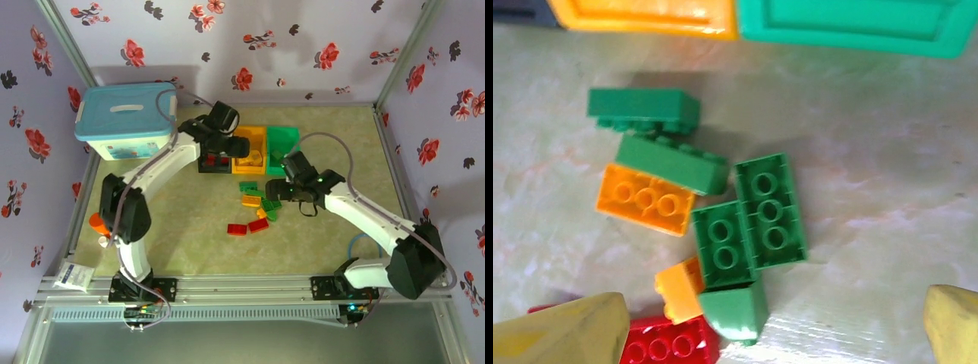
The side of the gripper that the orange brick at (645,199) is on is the left.
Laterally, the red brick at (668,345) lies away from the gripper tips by 63 mm left.
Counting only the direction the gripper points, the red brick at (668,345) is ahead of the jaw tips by 70 mm.
